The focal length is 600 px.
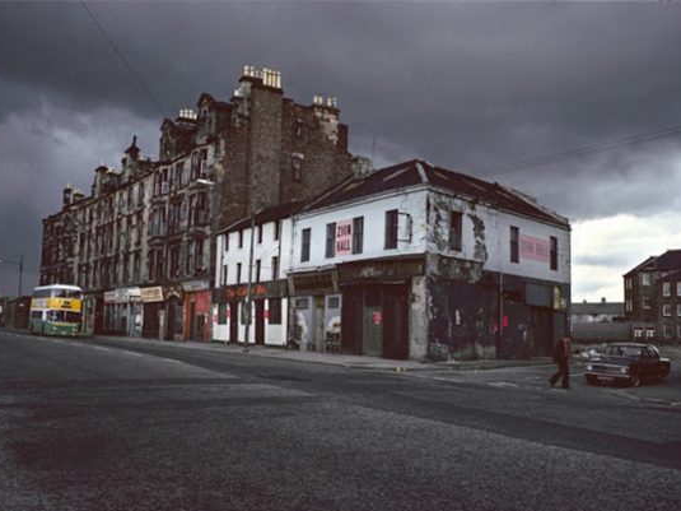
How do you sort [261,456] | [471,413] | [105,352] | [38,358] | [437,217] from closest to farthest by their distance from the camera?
[261,456], [471,413], [38,358], [105,352], [437,217]

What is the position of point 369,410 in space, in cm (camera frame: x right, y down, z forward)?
(52, 274, 1069)

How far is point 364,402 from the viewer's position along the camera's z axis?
1198cm

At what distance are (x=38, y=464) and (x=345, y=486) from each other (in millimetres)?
3235

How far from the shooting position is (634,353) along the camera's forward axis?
69.0 feet

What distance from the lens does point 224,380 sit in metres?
14.9

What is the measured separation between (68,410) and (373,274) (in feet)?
69.8

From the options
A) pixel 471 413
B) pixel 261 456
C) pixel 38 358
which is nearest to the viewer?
pixel 261 456

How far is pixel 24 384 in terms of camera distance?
13.0 m

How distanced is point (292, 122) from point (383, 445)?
41.5 metres

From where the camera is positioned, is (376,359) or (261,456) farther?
(376,359)

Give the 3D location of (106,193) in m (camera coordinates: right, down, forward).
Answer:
(-25.03, -6.67, 64.02)

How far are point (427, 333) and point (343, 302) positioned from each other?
6.29m

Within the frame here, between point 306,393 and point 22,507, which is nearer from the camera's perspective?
point 22,507

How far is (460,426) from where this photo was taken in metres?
9.50

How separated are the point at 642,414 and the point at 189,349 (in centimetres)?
2426

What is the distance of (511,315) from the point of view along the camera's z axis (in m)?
32.3

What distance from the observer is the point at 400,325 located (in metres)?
28.8

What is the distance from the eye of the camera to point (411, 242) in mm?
28441

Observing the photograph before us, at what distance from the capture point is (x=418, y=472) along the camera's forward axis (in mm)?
6328

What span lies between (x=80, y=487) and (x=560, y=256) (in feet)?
114

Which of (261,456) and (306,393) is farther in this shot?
(306,393)

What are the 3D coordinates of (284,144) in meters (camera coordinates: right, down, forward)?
(-4.33, -8.56, 46.57)
